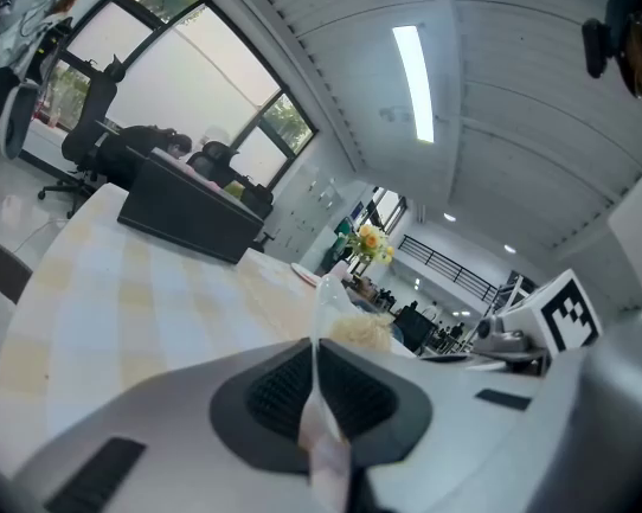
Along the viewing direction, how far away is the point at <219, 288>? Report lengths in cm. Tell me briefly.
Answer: The range from the camera to the point at <219, 288> is 21.5 centimeters.
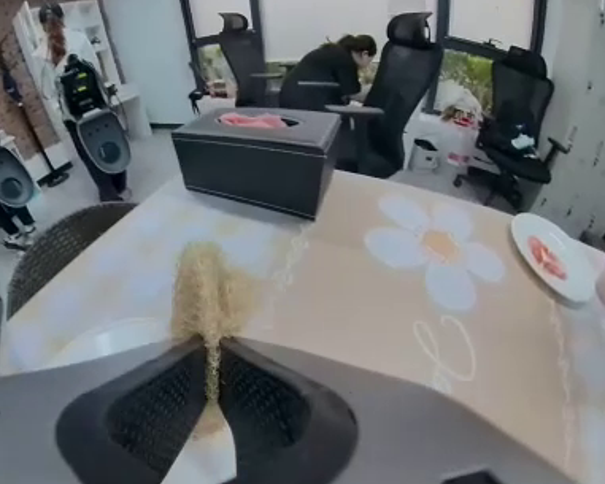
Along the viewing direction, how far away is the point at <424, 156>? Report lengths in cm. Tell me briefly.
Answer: The range from the camera to the point at <424, 156> is 188.2 centimeters.
